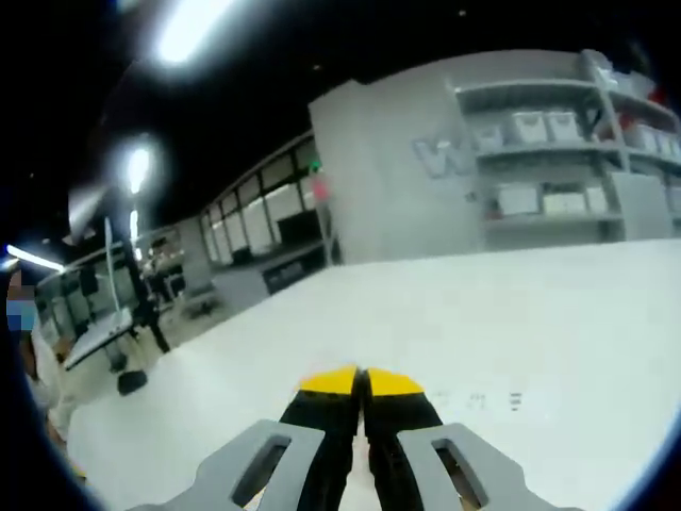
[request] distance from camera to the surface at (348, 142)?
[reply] approximately 115.9in
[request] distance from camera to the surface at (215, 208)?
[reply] approximately 180.3in
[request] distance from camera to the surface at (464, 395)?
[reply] approximately 7.7in
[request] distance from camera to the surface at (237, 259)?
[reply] approximately 96.8in
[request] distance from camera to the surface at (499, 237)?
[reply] approximately 81.4in
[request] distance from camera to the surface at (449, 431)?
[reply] approximately 2.0in
